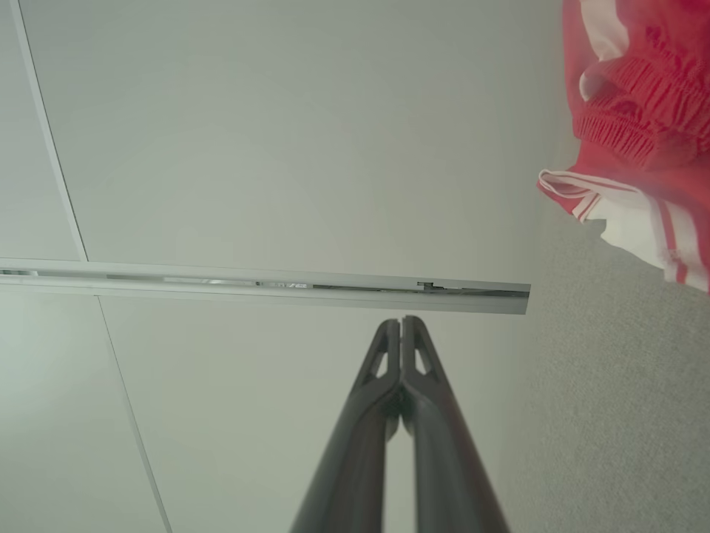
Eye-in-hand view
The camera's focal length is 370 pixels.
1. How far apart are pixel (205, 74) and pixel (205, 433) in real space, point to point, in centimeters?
84.1 cm.
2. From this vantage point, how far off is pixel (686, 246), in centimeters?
14.9 cm.
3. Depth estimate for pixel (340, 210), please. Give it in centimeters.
77.2 cm.
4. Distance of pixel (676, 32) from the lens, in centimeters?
15.1 cm.
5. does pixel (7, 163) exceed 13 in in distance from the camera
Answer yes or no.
Yes.
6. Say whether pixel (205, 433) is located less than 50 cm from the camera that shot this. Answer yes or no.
No.
